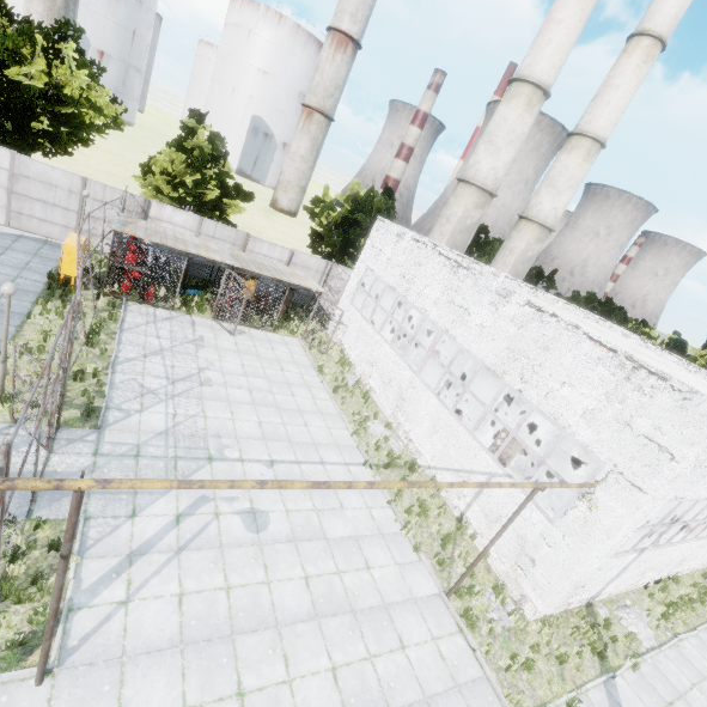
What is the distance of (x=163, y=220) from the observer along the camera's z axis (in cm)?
2162

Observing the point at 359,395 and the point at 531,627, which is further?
the point at 359,395

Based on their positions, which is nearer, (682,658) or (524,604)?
(524,604)

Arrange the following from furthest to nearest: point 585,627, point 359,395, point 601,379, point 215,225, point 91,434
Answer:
point 215,225 > point 359,395 > point 585,627 > point 601,379 > point 91,434

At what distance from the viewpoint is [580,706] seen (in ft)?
32.7

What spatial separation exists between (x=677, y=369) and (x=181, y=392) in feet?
104

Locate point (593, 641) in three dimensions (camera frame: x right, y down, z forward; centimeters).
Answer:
(719, 863, 1173)

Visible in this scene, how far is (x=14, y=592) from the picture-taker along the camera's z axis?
6.55 m

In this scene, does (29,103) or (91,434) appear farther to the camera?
(29,103)

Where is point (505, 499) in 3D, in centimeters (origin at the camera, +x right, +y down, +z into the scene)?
(506, 487, 1297)

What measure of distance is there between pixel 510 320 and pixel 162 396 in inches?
499

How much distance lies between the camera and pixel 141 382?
13315mm

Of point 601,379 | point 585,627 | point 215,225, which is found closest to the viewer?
point 601,379

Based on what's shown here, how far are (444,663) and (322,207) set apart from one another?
26.0 metres

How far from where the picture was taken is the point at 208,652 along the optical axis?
24.3ft

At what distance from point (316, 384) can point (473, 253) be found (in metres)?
21.4

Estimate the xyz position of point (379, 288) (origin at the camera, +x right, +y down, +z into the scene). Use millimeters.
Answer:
(1704, -4292, 25368)

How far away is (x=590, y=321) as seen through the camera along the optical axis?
3578 cm

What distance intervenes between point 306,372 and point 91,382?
9387mm

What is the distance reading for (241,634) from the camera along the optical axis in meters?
7.93

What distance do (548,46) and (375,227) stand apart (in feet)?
47.5

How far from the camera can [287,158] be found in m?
64.9

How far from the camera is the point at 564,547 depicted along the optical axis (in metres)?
11.2
